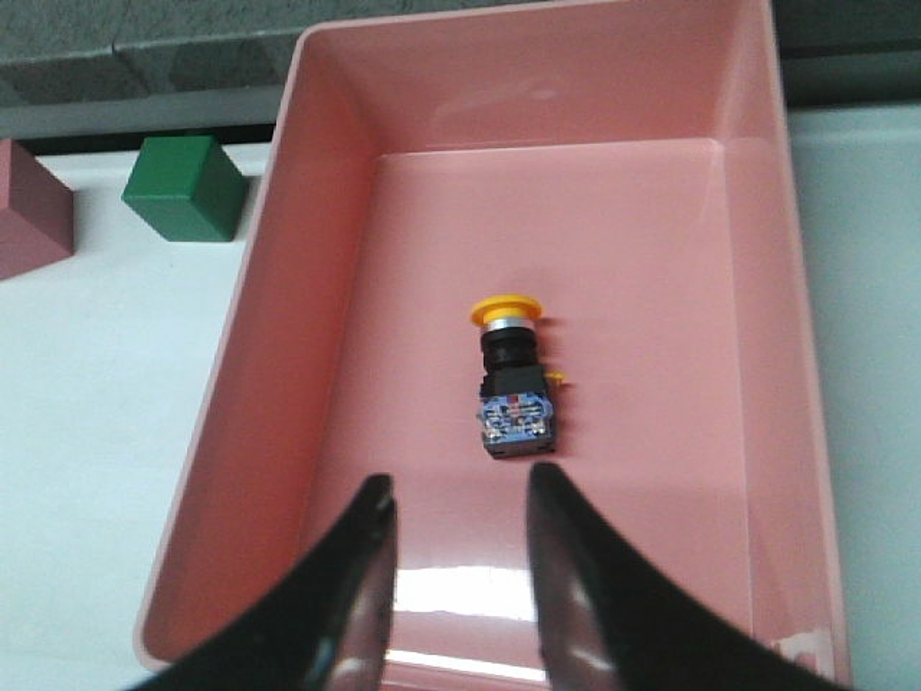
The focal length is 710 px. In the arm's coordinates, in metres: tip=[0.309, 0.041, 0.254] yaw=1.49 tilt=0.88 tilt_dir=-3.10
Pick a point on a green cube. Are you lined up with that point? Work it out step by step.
Green cube: at (183, 187)
Where the gripper would land, going straight down: (557, 652)
Gap right in the picture ≈ -0.198 m
Gap up in the picture ≈ 0.256 m
Picture right, in the arm's axes = (cos(yaw), sin(yaw)) = (cos(1.49), sin(1.49)) = (0.081, 0.997)
Picture up, in the arm's axes = (-sin(yaw), cos(yaw)) = (-0.997, 0.081)
Move = gap right * picture right + gap up * picture up = -0.198 * (0.081, 0.997) + 0.256 * (-0.997, 0.081) = (-0.271, -0.177) m
New position = tip + move = (0.309, 0.041) + (-0.271, -0.177) = (0.038, -0.136) m
Distance to move = sqrt((-0.271)^2 + (-0.177)^2) = 0.324 m
Lined up (within 0.02 m)? 0.324 >= 0.02, so no
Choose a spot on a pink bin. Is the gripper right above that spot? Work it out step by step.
Pink bin: at (583, 157)
Where the gripper would land, going straight down: (557, 652)
Gap right in the picture ≈ 0.040 m
Gap up in the picture ≈ 0.273 m
Picture right, in the arm's axes = (cos(yaw), sin(yaw)) = (cos(1.49), sin(1.49)) = (0.081, 0.997)
Picture up, in the arm's axes = (-sin(yaw), cos(yaw)) = (-0.997, 0.081)
Move = gap right * picture right + gap up * picture up = 0.040 * (0.081, 0.997) + 0.273 * (-0.997, 0.081) = (-0.269, 0.062) m
New position = tip + move = (0.309, 0.041) + (-0.269, 0.062) = (0.040, 0.103) m
Distance to move = sqrt((-0.269)^2 + 0.062^2) = 0.276 m
Lined up (within 0.02 m)? 0.276 >= 0.02, so no
